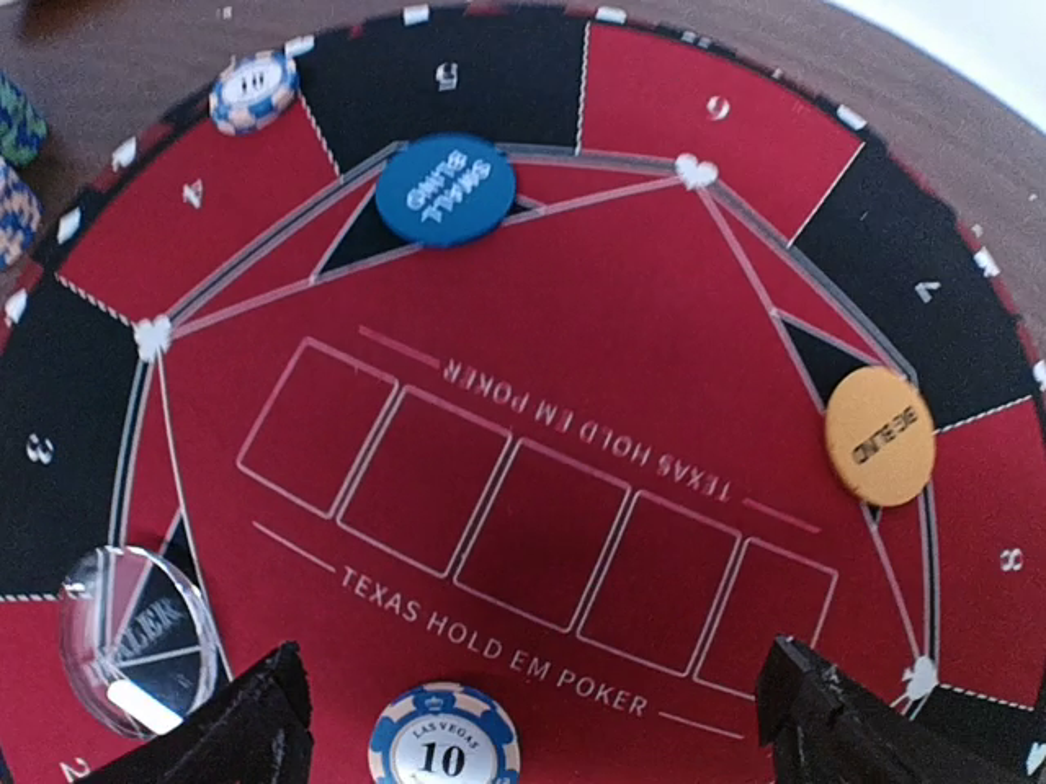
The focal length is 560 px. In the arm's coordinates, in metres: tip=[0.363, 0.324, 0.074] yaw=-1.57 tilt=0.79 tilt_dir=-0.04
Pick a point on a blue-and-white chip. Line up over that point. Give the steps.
Blue-and-white chip: pixel (442, 734)
Going straight down, the gripper lands at: (532, 655)
Error right in the picture ≈ -0.024 m
Error up in the picture ≈ -0.021 m
Picture right, in the arm's axes = (cos(yaw), sin(yaw)) = (cos(-1.57), sin(-1.57)) = (0.001, -1.000)
Picture up, in the arm's axes = (-sin(yaw), cos(yaw)) = (1.000, 0.001)
Move = error right * picture right + error up * picture up = -0.024 * (0.001, -1.000) + (-0.021) * (1.000, 0.001) = (-0.021, 0.024) m
Target = tip + move = (0.363, 0.324) + (-0.021, 0.024) = (0.342, 0.348) m
Distance to move = sqrt((-0.021)^2 + 0.024^2) = 0.032 m
Lined up to begin with (within 0.02 m)? 0.032 >= 0.02, so no
